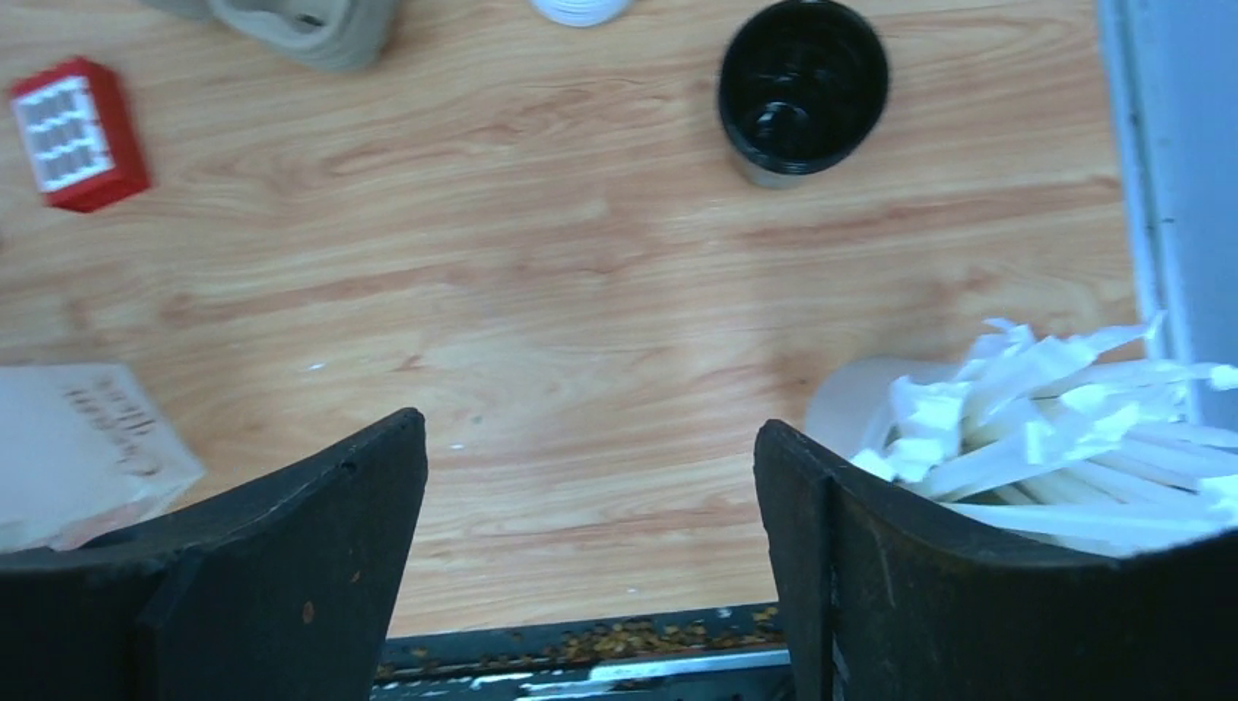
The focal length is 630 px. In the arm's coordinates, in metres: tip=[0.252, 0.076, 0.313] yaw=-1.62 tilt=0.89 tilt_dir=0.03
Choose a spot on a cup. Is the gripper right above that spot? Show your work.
Cup: at (806, 66)
Going straight down, the gripper lands at: (649, 376)
Gap right in the picture ≈ 0.095 m
Gap up in the picture ≈ 0.181 m
Picture right, in the arm's axes = (cos(yaw), sin(yaw)) = (cos(-1.62), sin(-1.62)) = (-0.049, -0.999)
Picture up, in the arm's axes = (-sin(yaw), cos(yaw)) = (0.999, -0.049)
Move = gap right · picture right + gap up · picture up = 0.095 · (-0.049, -0.999) + 0.181 · (0.999, -0.049) = (0.176, -0.104) m
Target = tip + move = (0.252, 0.076) + (0.176, -0.104) = (0.428, -0.028) m
Distance to move = √(0.176² + (-0.104)²) = 0.204 m
Lined up (within 0.02 m)? 0.204 ≥ 0.02, so no
